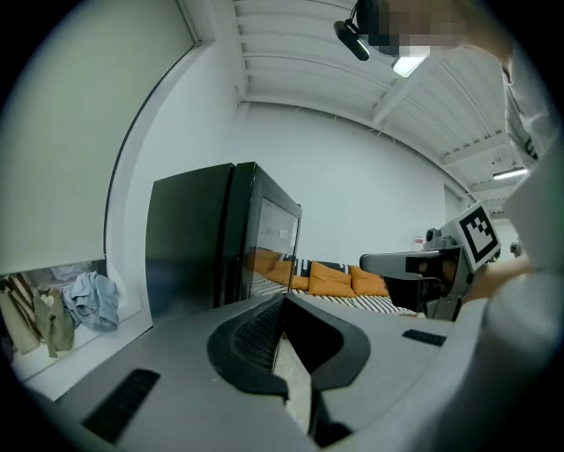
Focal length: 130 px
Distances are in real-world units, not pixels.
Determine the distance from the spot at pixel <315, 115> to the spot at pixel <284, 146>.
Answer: 0.76m
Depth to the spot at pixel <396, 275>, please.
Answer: 0.14m
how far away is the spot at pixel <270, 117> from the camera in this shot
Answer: 1.57m
